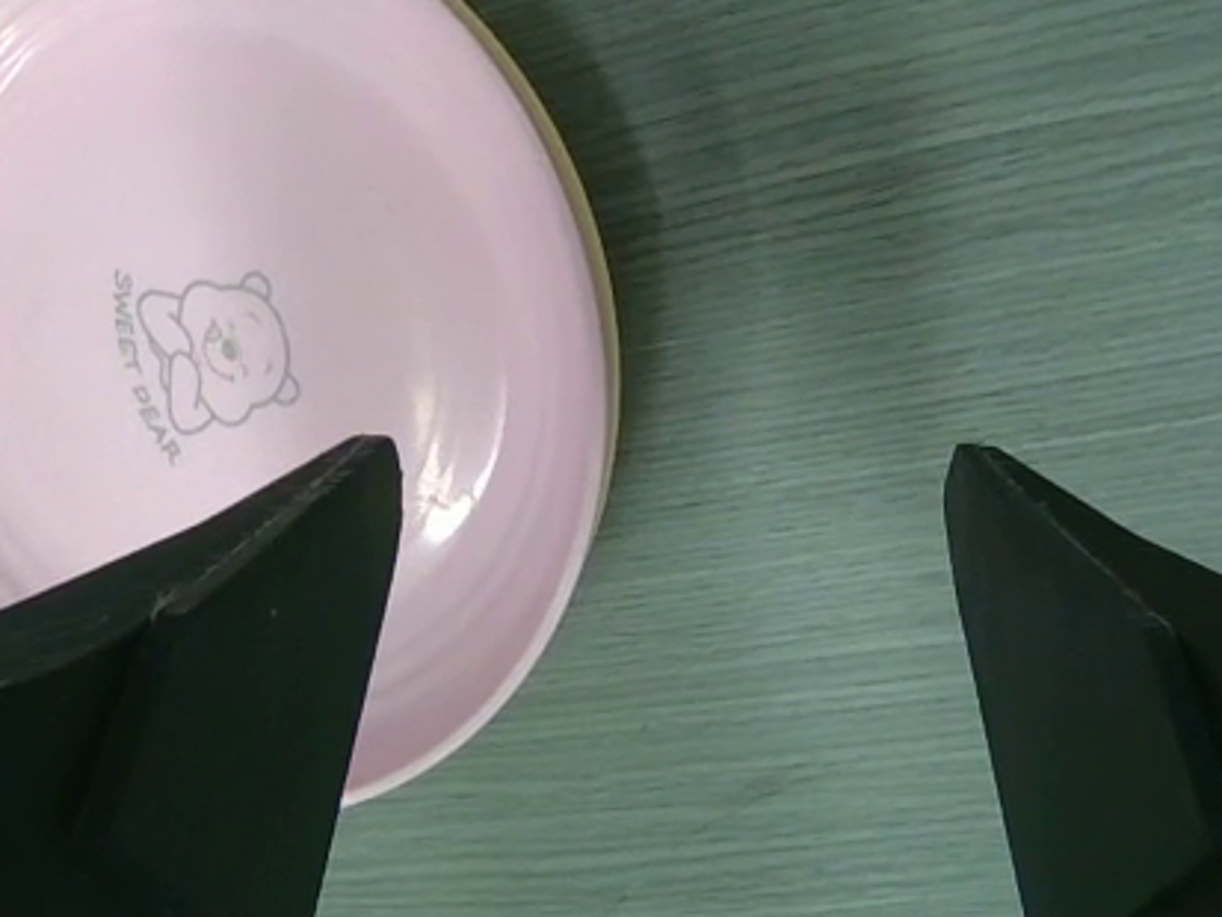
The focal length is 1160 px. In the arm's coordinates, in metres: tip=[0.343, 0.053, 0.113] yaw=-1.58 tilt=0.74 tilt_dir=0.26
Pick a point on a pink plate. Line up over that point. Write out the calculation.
Pink plate: pixel (167, 193)
Where the gripper would land: (781, 336)
Gap right in the picture ~ -0.133 m
Gap up in the picture ~ 0.028 m
Picture right, in the arm's axes = (cos(yaw), sin(yaw)) = (cos(-1.58), sin(-1.58)) = (-0.009, -1.000)
Picture up, in the arm's axes = (-sin(yaw), cos(yaw)) = (1.000, -0.009)
Move = gap right * picture right + gap up * picture up = -0.133 * (-0.009, -1.000) + 0.028 * (1.000, -0.009) = (0.029, 0.133) m
Goal = tip + move = (0.343, 0.053) + (0.029, 0.133) = (0.372, 0.186) m
Length of the move = sqrt(0.029**2 + 0.133**2) = 0.136 m
Lined up before moving (within 0.02 m)? 0.136 >= 0.02, so no
